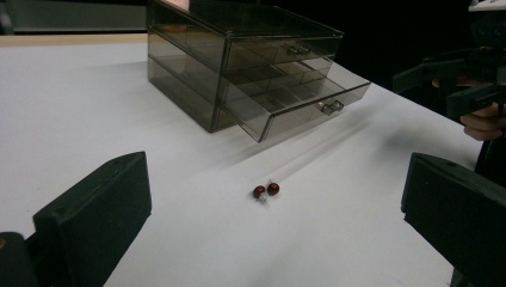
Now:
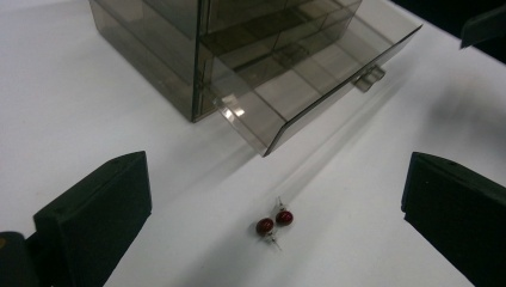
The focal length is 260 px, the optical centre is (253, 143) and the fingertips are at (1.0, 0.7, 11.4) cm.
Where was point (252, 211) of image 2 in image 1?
[250, 185]
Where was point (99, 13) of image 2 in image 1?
[152, 69]
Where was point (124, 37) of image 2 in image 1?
[168, 81]
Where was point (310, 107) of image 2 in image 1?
[288, 110]
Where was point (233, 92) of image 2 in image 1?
[240, 104]
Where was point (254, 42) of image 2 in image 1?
[255, 81]
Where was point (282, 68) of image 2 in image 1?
[275, 107]
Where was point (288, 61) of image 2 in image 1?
[279, 103]
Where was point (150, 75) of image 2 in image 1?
[183, 105]
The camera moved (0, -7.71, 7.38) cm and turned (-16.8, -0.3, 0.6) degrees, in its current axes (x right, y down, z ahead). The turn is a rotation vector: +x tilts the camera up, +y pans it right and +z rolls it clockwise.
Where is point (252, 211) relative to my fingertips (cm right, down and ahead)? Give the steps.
In image 1: (250, 185)
Lens distortion: small
Without the rotation = (250, 185) rotated by (16.8, 0.3, -0.6) degrees = (251, 108)
Disparity in y = 108 − 211 = -103 px
Pixels from centre = 108 − 143 = -35 px
Depth = (focal length × move down − pixels from centre × move ahead) ÷ disparity = (260 × (-7.71) − (-35) × 7.38) ÷ (-103) = (-2004.6 − (-258.3)) ÷ (-103) = -1746.3 ÷ (-103) = 17.0 cm
Right of the camera = (x − centre x) × depth ÷ focal length = (252 − 253) × 17.0 ÷ 260 = -0.1 cm
Down from the camera = (y − centre y) × depth ÷ focal length = (211 − 143) × 17.0 ÷ 260 = 4.4 cm
From the fingertips = (right, down, depth) − fingertips = (-0.1, 4.4, 17.0) − (1.0, 0.7, 11.4) = (-1.1, 3.7, 5.6) cm
Is that point where the fingertips would close? no
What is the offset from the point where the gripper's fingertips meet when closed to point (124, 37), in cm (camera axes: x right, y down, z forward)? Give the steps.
In image 1: (168, 81)
Lens distortion: small
Without the rotation = (168, 81) rotated by (16.8, 0.3, -0.6) degrees = (158, -7)
Disparity in y = -7 − 37 = -44 px
Pixels from centre = -7 − 143 = -150 px
Depth = (focal length × move down − pixels from centre × move ahead) ÷ disparity = (260 × (-7.71) − (-150) × 7.38) ÷ (-44) = (-2004.6 − (-1107)) ÷ (-44) = -897.6 ÷ (-44) = 20.4 cm
Right of the camera = (x − centre x) × depth ÷ focal length = (124 − 253) × 20.4 ÷ 260 = -10.1 cm
Down from the camera = (y − centre y) × depth ÷ focal length = (37 − 143) × 20.4 ÷ 260 = -8.3 cm
From the fingertips = (right, down, depth) − fingertips = (-10.1, -8.3, 20.4) − (1.0, 0.7, 11.4) = (-11.1, -9.0, 9.0) cm
Is that point where the fingertips would close? no
